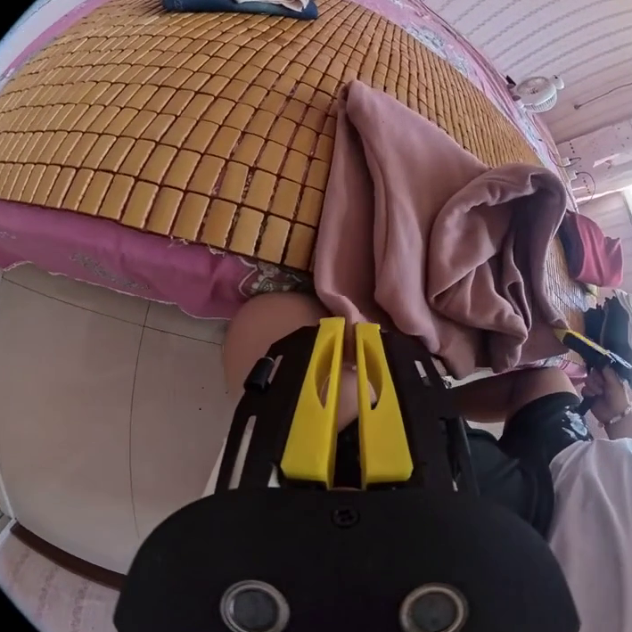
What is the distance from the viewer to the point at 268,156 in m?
0.20

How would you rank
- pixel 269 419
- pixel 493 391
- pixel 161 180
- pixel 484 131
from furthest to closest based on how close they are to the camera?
pixel 493 391 → pixel 484 131 → pixel 161 180 → pixel 269 419

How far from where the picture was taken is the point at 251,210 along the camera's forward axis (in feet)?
0.62

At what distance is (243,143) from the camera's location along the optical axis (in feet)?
0.63

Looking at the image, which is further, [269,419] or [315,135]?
[315,135]

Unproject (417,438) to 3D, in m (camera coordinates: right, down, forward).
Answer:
(0.029, 0.036, 0.064)

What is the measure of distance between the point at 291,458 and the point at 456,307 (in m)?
0.22

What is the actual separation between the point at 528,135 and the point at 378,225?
3.681 feet

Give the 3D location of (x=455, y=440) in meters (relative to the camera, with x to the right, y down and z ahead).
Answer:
(0.041, 0.038, 0.062)

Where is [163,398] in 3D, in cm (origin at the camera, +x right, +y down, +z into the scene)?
(-39.5, 20.3, 56.5)

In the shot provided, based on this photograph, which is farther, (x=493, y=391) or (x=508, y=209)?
(x=493, y=391)

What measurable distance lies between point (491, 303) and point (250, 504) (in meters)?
0.26

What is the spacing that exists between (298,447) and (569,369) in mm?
875

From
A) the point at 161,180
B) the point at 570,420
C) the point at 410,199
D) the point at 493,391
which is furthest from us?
the point at 493,391

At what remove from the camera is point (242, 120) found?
193 millimetres

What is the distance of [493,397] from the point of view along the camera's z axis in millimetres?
531

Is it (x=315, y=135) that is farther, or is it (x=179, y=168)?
(x=315, y=135)

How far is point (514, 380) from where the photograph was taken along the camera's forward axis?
0.48 m

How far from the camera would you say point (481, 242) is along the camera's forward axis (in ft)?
0.72

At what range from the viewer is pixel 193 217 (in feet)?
0.58

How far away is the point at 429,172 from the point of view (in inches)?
8.85

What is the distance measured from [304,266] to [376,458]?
0.553ft

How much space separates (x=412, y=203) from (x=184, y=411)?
0.67 m
